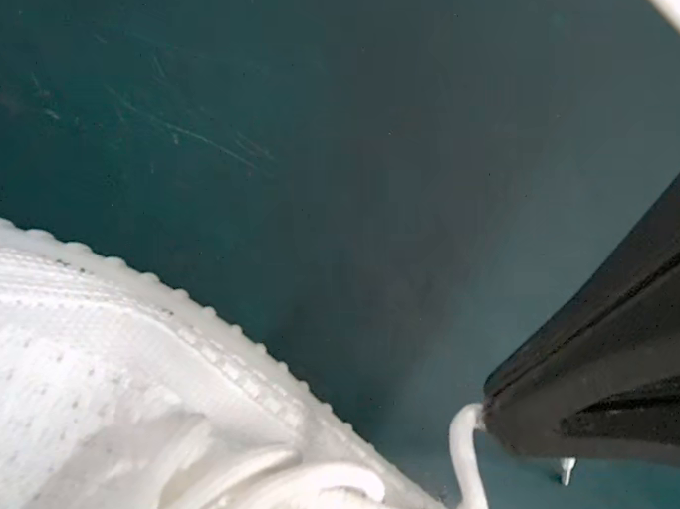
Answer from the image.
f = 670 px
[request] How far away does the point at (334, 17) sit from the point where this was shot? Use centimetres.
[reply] 26.1
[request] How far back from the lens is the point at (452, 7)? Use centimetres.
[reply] 29.7
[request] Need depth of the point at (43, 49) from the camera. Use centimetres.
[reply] 20.6
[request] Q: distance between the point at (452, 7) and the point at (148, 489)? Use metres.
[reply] 0.236
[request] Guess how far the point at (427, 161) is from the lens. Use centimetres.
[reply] 25.7
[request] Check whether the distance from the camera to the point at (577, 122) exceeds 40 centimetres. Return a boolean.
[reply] false
